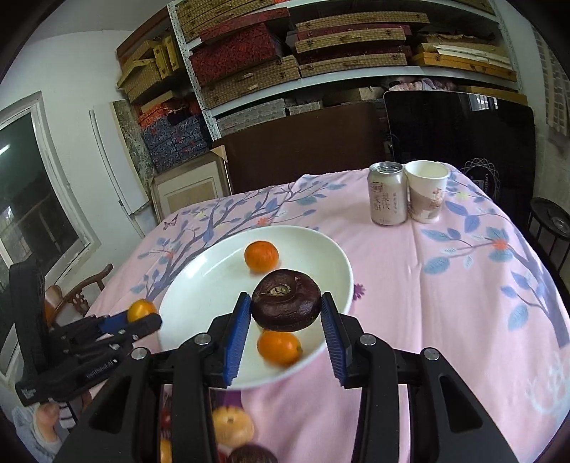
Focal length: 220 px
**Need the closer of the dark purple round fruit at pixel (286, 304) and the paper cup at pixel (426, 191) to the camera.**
dark purple round fruit

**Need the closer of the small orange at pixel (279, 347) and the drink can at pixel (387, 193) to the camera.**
small orange

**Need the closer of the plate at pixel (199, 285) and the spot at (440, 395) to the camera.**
spot at (440, 395)

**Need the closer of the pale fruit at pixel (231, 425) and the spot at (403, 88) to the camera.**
pale fruit at pixel (231, 425)

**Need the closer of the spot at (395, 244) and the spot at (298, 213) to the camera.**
spot at (395, 244)

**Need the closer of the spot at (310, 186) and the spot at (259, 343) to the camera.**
spot at (259, 343)

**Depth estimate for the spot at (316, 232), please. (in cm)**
30.8

